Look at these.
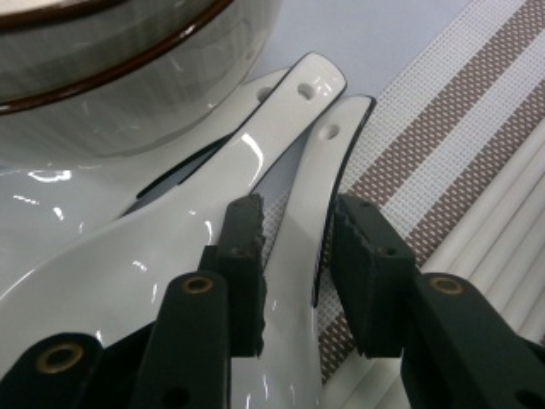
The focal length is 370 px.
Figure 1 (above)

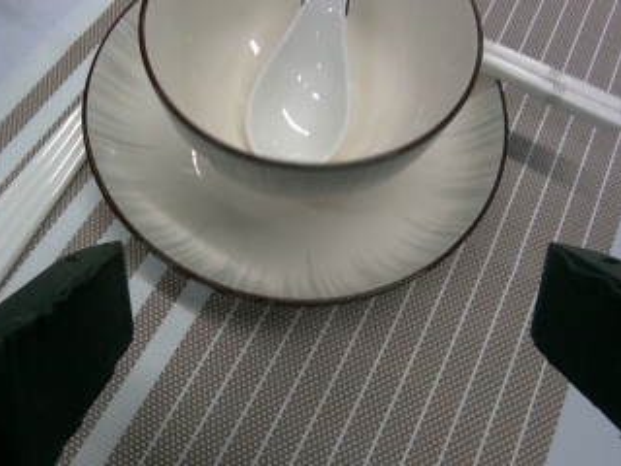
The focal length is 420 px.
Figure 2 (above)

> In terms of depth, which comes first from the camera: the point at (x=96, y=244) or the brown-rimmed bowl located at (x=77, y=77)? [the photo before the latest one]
the brown-rimmed bowl located at (x=77, y=77)
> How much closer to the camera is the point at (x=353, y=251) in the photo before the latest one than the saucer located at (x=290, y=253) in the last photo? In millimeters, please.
103 mm
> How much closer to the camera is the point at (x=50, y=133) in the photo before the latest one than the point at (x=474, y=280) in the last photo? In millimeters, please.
129 mm
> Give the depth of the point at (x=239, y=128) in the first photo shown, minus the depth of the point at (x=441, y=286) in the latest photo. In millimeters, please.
-85 mm
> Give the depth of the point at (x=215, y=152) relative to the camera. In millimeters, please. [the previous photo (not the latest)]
99 mm
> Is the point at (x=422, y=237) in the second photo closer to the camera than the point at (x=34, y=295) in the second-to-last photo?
no
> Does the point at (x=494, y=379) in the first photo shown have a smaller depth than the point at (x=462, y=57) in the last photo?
yes
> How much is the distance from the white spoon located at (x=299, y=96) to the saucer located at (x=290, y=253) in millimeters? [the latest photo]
67 mm
